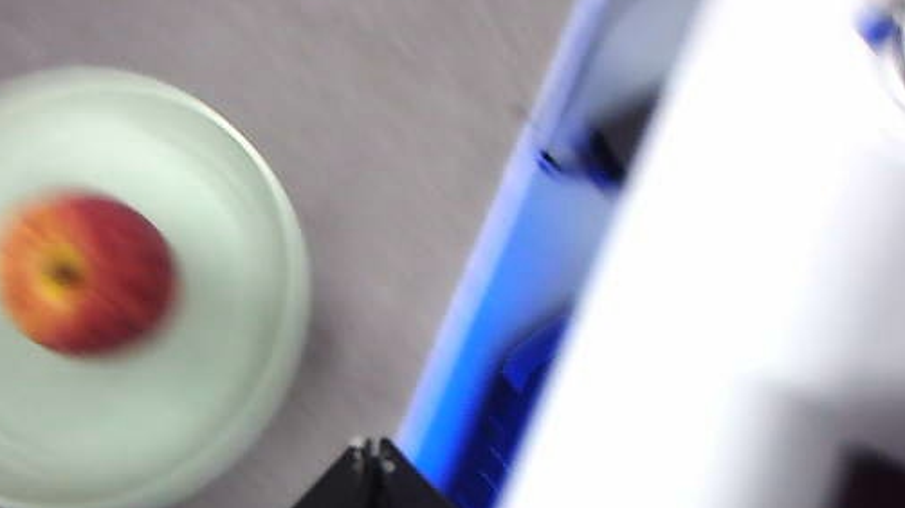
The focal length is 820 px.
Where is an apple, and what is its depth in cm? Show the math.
Position in the image: (83, 269)
Opposite edges: (1, 299), (167, 244)
Apparent span = √((167 − 1)² + (299 − 244)²) = 175 px
Physical span ≈ 7.3 cm
Distance from the camera = focal length × physical span / apparent span = 820 × 7.3 / 175 = 34.2 cm
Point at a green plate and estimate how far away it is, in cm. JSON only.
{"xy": [56, 436], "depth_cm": 37.7}
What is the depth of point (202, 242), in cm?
39.5
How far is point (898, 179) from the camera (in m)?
0.38
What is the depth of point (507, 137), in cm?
40.1
